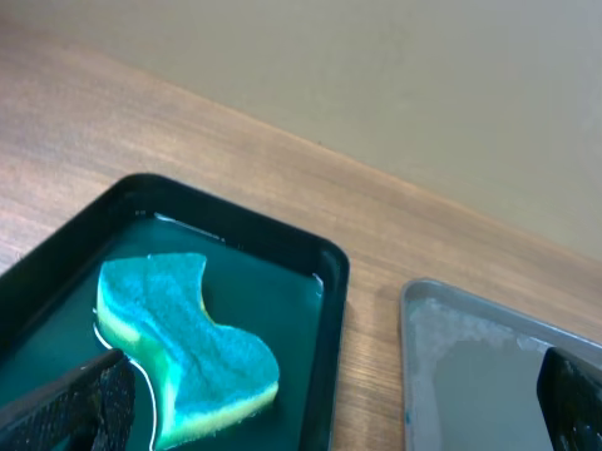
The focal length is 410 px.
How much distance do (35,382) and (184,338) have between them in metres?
0.076

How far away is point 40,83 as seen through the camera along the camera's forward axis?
474mm

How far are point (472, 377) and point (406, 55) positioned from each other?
0.387 m

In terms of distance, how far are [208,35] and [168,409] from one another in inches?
18.98

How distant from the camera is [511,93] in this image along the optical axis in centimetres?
50.2

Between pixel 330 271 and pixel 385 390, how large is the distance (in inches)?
3.96

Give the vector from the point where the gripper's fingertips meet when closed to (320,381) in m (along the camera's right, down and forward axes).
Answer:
(0.005, 0.065, 0.163)

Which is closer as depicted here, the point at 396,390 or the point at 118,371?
the point at 118,371

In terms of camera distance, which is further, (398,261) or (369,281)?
(398,261)

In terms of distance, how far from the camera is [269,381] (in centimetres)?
22.8

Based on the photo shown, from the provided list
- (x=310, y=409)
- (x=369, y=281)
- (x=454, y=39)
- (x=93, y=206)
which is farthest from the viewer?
(x=454, y=39)

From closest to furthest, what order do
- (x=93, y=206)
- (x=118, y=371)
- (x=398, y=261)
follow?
(x=118, y=371) → (x=93, y=206) → (x=398, y=261)

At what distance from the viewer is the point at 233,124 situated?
554 millimetres

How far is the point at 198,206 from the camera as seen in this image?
0.338m

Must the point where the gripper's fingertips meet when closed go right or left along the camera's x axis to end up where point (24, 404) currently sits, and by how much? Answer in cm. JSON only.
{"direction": "left", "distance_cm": 5.4}

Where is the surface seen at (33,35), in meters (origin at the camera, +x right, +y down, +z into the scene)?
(-0.350, -0.250, 0.565)

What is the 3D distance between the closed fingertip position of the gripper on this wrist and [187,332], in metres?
0.159

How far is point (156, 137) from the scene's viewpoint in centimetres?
46.4

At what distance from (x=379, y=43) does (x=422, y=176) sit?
19.6cm

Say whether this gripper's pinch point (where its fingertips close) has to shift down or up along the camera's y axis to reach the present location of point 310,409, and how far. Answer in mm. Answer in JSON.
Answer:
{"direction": "down", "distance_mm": 79}

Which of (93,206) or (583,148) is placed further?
(583,148)

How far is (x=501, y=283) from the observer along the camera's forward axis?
457 millimetres

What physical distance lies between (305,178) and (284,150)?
2.55 inches

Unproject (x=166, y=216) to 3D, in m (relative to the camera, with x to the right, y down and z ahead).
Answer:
(-0.110, -0.008, 0.346)

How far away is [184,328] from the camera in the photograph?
23.6cm

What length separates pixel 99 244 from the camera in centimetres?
30.3

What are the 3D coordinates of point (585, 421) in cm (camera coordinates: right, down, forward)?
(5.5, 3.8, 7.3)
